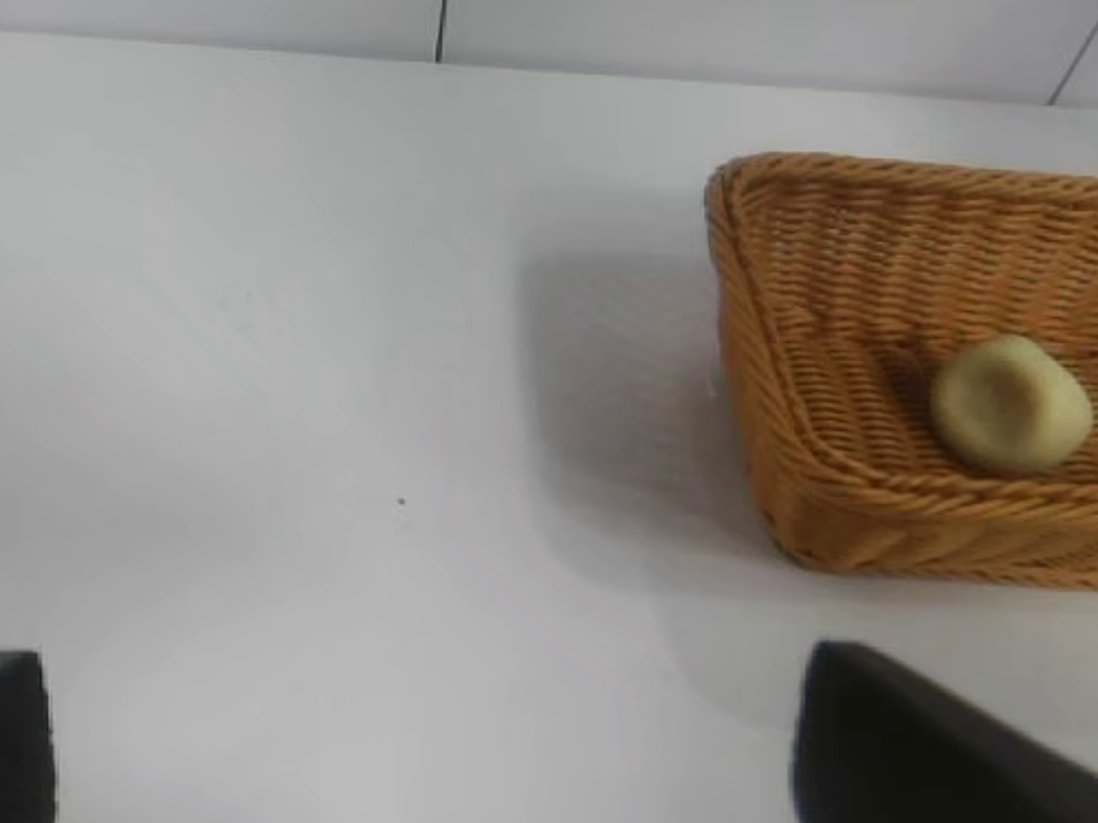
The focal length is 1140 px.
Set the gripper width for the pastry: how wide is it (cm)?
6.3 cm
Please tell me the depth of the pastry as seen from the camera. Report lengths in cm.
47.5 cm
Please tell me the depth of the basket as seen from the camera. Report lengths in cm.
42.8 cm
